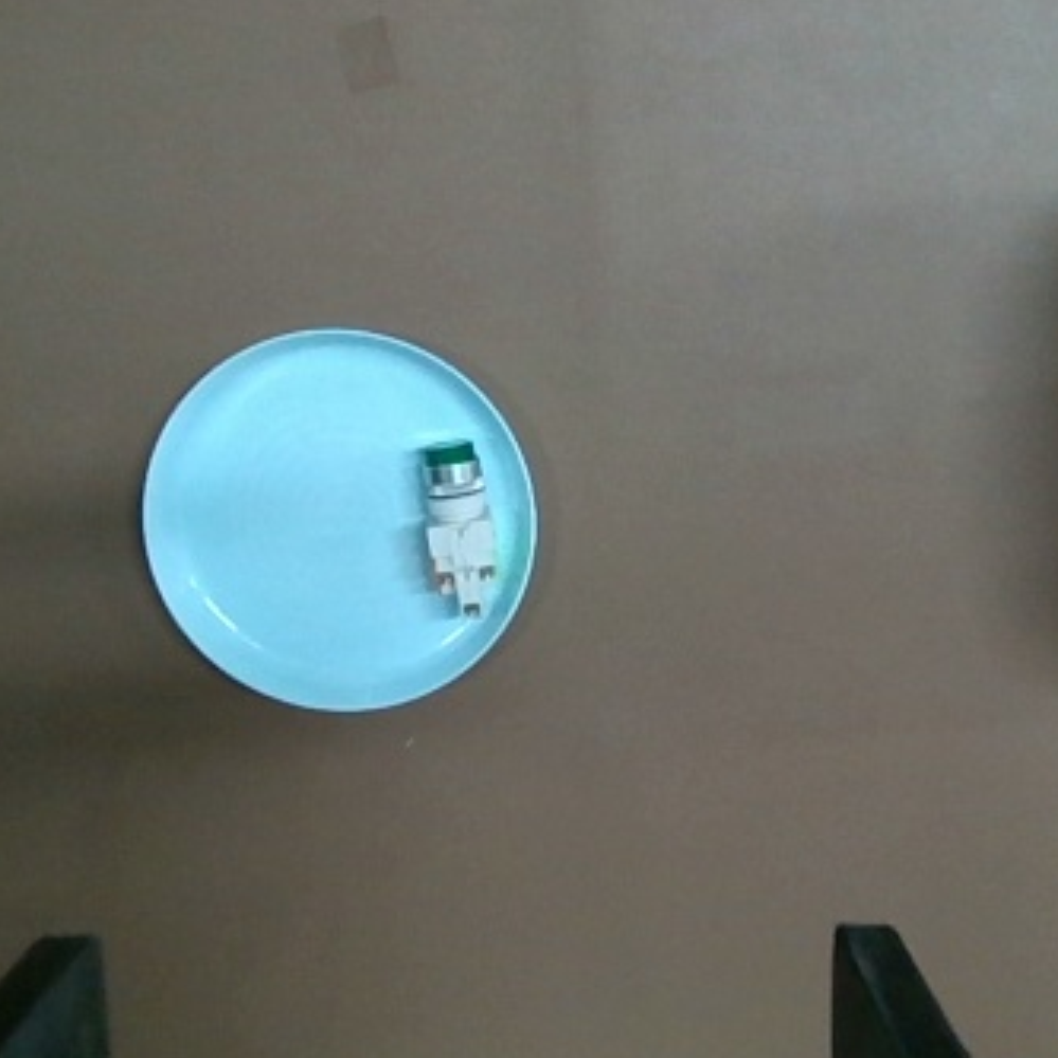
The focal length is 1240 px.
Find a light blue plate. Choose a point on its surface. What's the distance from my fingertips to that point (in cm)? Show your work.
Where the fingertips would meet: at (476, 959), depth ~ 16.4 cm
Light blue plate: at (284, 471), depth ~ 58.9 cm
Forward = object depth - fingertip depth = 58.9 - 16.4 = 42.5 cm
Right of the fingertips ~ -11.8 cm
Down from the fingertips ~ -7.3 cm
Straight-line distance = sqrt(forward**2 + right**2 + down**2) = sqrt(42.5**2 + (-11.8)**2 + (-7.3)**2) = 44.7 cm
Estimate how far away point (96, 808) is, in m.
0.625
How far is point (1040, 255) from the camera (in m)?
0.577
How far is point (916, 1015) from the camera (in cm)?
12.6
